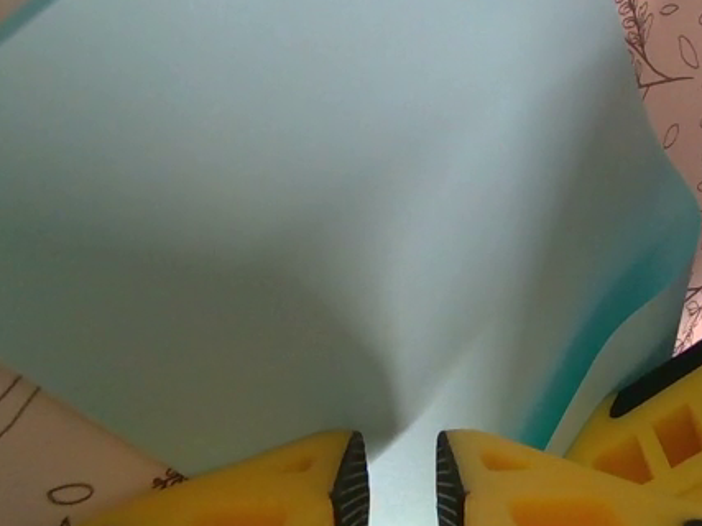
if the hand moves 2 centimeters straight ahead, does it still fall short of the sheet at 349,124 no
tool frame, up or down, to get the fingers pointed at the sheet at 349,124 up
